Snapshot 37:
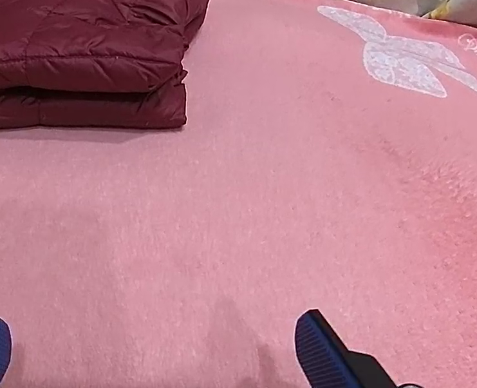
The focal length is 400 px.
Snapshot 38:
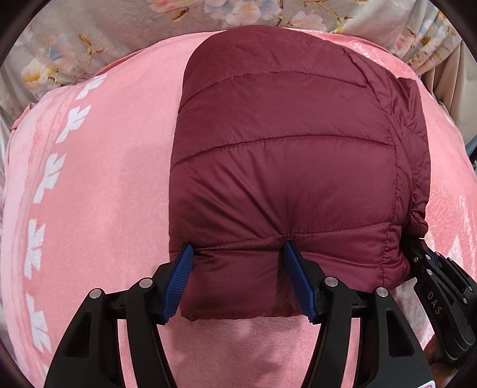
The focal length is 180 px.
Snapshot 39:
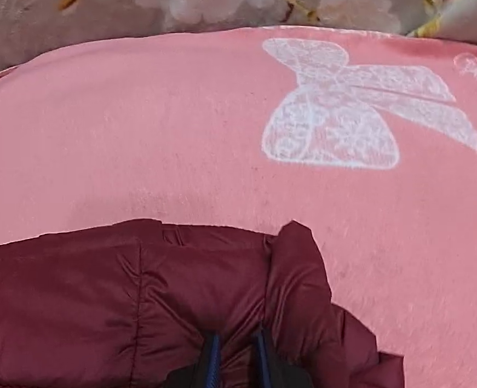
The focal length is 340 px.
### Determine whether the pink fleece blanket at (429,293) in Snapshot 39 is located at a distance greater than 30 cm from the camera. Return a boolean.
false

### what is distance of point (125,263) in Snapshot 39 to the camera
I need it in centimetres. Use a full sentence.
The distance from the camera to point (125,263) in Snapshot 39 is 13.7 cm.

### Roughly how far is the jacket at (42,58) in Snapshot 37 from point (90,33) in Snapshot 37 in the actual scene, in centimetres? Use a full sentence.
The real-world distance between the jacket at (42,58) in Snapshot 37 and point (90,33) in Snapshot 37 is approximately 3.5 cm.

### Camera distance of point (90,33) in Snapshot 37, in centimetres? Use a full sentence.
Relative to the camera, point (90,33) in Snapshot 37 sits at a depth of 21.4 cm.

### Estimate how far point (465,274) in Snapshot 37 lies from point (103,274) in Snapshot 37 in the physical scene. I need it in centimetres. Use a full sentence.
Taking depth into account, point (103,274) in Snapshot 37 and point (465,274) in Snapshot 37 are 19.5 cm apart.

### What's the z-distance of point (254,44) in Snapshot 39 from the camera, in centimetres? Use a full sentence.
The image puts point (254,44) in Snapshot 39 at a depth of 39.9 cm.

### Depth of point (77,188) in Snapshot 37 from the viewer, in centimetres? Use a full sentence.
The range from the camera to point (77,188) in Snapshot 37 is 19.5 cm.

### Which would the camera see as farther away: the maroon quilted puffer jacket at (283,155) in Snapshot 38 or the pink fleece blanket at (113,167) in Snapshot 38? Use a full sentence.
Of the maroon quilted puffer jacket at (283,155) in Snapshot 38 and the pink fleece blanket at (113,167) in Snapshot 38, the one sitting further away is the pink fleece blanket.

